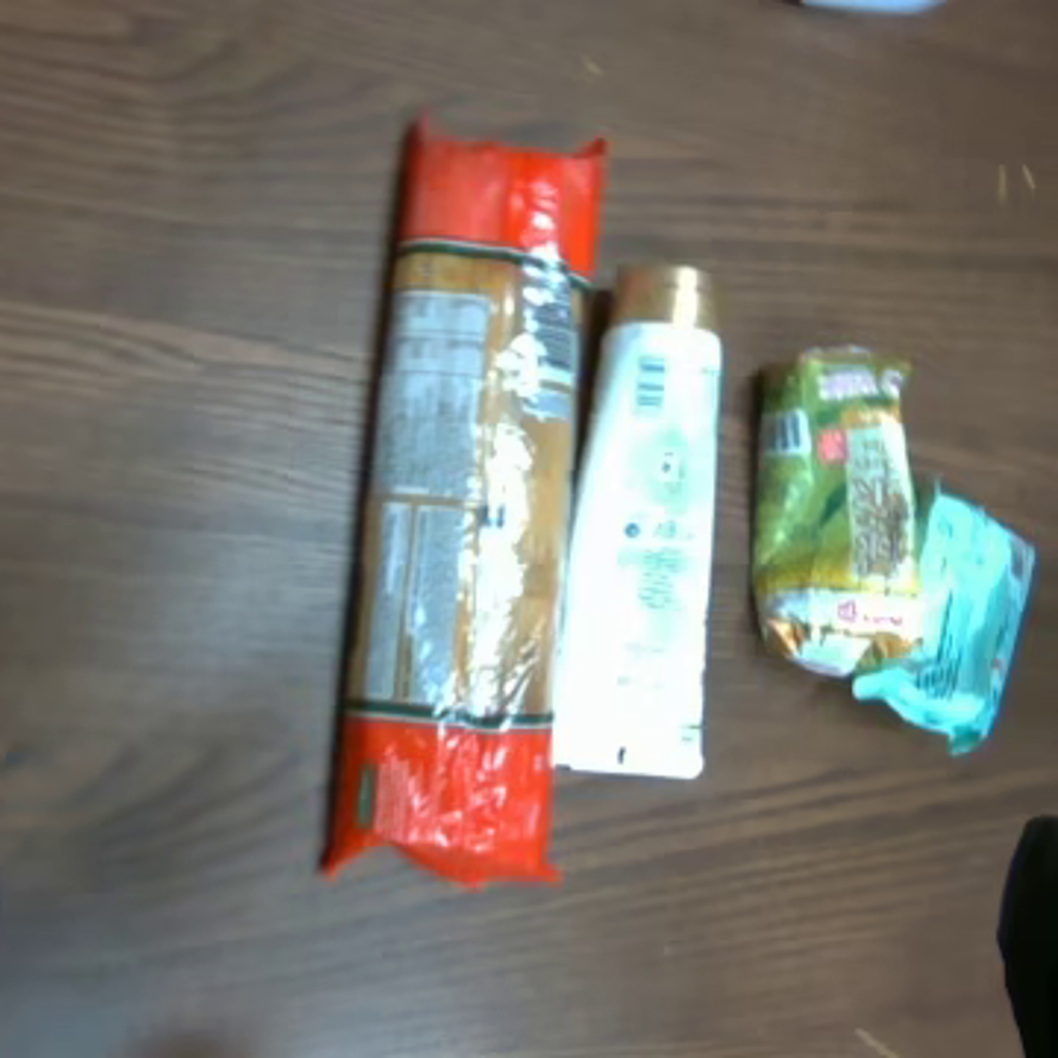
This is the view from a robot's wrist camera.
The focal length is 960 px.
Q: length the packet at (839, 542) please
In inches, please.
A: Tip to tip, the packet at (839, 542) measures about 6 inches.
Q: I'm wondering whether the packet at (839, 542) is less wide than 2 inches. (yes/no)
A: no
